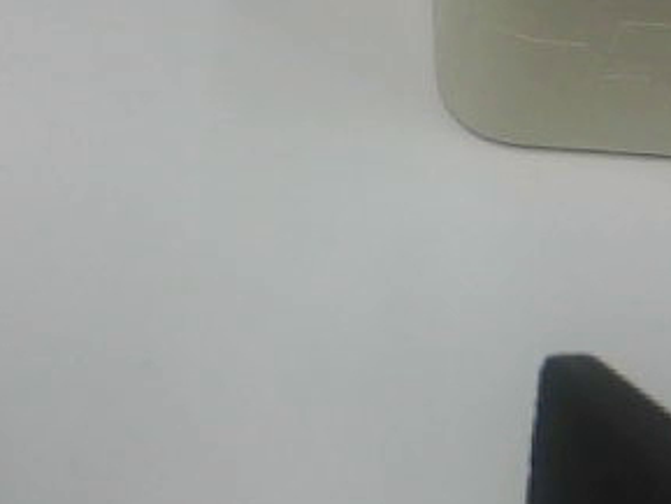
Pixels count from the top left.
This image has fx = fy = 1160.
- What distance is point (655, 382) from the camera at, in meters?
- 0.408 m.
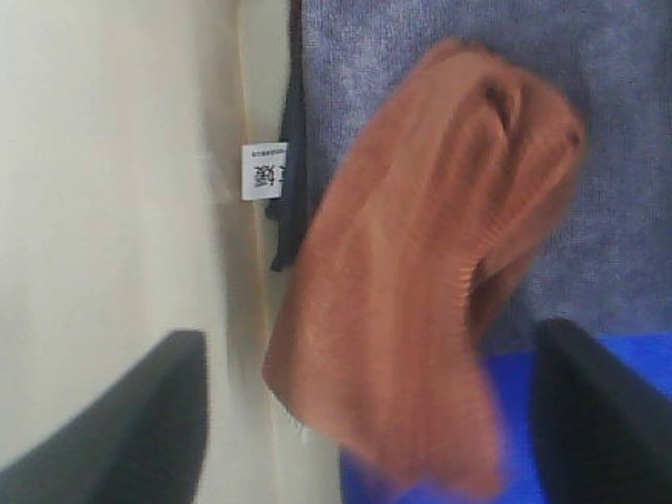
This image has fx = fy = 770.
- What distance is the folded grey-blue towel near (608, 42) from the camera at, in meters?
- 0.294 m.
